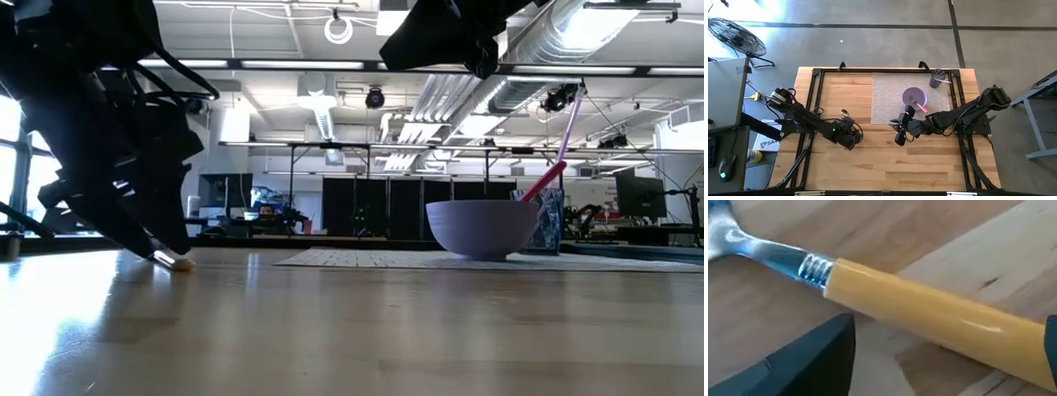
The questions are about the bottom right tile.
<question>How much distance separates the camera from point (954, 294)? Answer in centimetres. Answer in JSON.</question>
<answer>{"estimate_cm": 12.1}</answer>
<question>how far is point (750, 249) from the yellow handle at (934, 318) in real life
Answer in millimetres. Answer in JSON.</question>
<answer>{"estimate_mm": 62}</answer>
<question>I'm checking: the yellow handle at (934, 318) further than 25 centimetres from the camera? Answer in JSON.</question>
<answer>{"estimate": false}</answer>
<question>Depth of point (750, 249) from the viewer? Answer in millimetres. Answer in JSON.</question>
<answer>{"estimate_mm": 120}</answer>
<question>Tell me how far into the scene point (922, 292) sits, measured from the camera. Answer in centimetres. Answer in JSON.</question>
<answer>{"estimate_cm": 11.3}</answer>
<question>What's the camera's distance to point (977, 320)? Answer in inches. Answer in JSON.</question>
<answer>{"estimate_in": 4.3}</answer>
